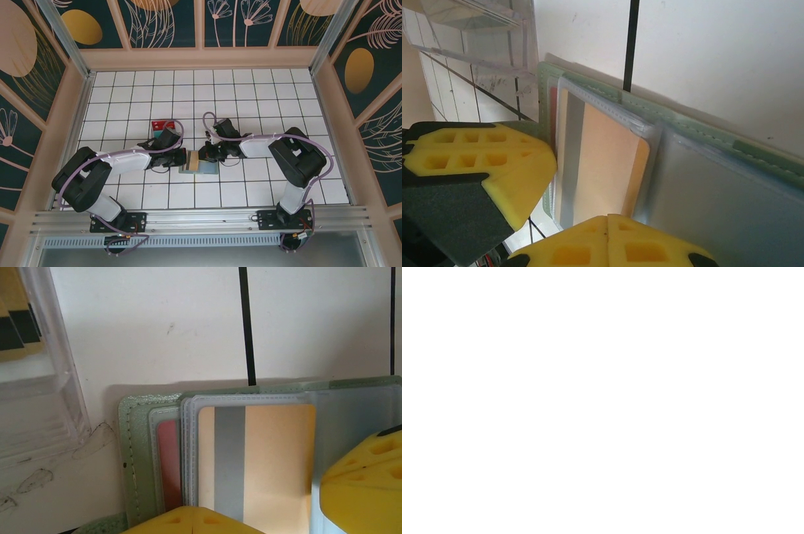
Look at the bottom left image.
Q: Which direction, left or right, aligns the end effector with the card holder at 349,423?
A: To line up with the card holder at 349,423, the gripper must shift right.
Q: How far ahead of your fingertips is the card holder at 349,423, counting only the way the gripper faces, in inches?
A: Along the gripper's pointing direction, the card holder at 349,423 lies ahead of the fingertips by 1.7 in.
